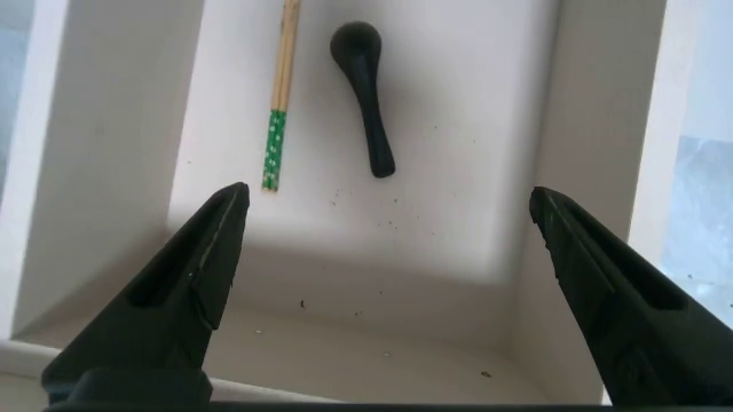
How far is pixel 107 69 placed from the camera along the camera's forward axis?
246mm

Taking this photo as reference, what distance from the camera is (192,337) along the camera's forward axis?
0.278 ft

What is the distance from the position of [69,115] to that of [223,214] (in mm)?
190

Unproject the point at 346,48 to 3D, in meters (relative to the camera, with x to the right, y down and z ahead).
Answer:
(-0.016, -0.140, 0.336)

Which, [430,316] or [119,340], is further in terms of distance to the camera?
[430,316]

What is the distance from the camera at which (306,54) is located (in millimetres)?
348

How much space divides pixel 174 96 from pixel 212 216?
10.89 inches

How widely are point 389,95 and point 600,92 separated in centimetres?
16.7

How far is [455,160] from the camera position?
0.339m

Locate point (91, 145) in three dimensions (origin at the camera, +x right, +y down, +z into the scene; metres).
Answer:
(-0.179, -0.038, 0.244)

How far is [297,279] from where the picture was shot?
339mm

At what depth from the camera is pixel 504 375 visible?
10.67 inches

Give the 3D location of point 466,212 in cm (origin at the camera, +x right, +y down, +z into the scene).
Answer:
(9.2, 0.7, 33.6)

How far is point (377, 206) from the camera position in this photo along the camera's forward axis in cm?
34.0

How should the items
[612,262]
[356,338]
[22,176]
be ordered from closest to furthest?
[612,262], [22,176], [356,338]

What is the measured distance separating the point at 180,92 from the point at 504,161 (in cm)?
29.8

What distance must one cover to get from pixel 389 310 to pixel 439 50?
0.241 metres

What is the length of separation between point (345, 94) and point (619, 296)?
0.299 m

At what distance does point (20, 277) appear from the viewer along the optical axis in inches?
8.22

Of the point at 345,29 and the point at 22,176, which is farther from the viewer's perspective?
the point at 345,29

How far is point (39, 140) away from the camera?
20.9 centimetres

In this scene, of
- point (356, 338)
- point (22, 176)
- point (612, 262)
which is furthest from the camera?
point (356, 338)
